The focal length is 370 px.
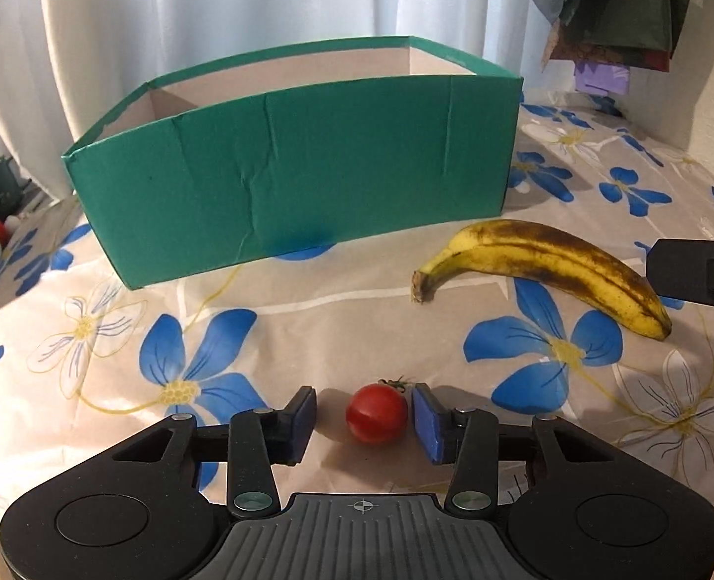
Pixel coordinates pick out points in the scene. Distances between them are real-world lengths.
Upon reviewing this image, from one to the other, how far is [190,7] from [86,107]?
185mm

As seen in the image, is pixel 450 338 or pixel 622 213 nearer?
pixel 450 338

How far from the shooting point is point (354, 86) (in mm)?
175

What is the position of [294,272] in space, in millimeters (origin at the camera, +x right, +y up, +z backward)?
(-39, 11, -227)

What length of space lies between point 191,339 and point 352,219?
124 mm

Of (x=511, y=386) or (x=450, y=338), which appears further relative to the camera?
(x=450, y=338)

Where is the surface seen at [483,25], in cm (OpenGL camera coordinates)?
(19.8, 42.3, -45.3)

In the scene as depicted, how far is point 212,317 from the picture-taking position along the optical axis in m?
0.207

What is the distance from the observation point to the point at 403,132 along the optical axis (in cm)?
20.1

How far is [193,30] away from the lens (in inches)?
14.04

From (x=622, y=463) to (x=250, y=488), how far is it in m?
0.081

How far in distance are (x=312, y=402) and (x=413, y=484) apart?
5.5 cm

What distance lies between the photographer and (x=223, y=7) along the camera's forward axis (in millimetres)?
354

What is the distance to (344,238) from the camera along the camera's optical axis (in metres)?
0.245

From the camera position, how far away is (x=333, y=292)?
21.5 cm

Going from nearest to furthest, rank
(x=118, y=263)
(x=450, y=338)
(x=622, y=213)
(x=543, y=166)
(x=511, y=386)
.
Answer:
(x=511, y=386)
(x=450, y=338)
(x=118, y=263)
(x=622, y=213)
(x=543, y=166)

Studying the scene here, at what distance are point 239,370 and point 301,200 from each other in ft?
0.345

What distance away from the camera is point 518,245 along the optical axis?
0.202 meters

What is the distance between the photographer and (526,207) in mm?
274

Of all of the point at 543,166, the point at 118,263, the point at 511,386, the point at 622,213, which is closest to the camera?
the point at 511,386

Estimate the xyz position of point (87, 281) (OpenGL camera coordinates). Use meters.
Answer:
(-0.217, 0.009, -0.241)

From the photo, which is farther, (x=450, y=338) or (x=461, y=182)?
(x=461, y=182)

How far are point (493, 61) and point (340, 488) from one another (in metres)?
0.646
